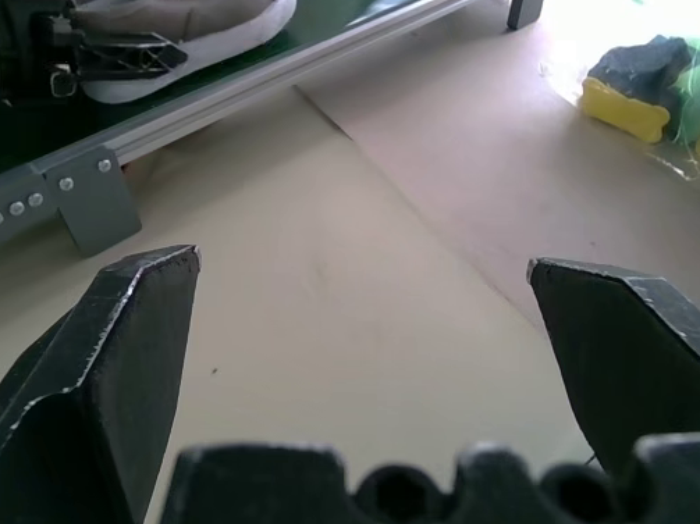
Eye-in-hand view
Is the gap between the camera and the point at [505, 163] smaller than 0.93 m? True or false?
true
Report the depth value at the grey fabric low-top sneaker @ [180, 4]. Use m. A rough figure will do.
0.31 m
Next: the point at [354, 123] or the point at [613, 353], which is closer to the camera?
the point at [613, 353]
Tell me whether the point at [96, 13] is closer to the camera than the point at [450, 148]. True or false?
true
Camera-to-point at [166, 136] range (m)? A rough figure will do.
0.32 m
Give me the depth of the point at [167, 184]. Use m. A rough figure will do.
0.36 m
